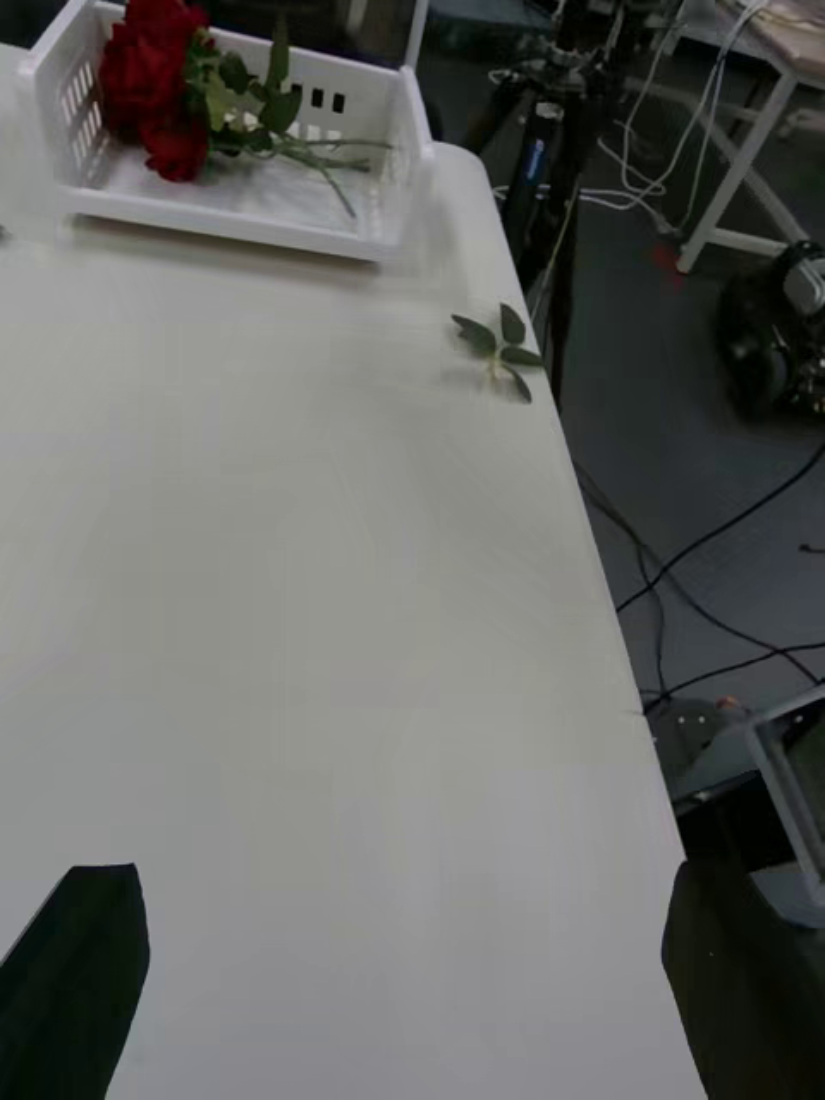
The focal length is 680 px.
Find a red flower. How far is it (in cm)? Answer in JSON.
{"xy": [181, 150], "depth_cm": 69.3}
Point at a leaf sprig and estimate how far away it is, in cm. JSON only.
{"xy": [482, 341], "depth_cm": 66.4}
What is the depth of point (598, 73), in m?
1.01
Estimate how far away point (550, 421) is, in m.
0.62
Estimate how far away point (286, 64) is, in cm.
72.8
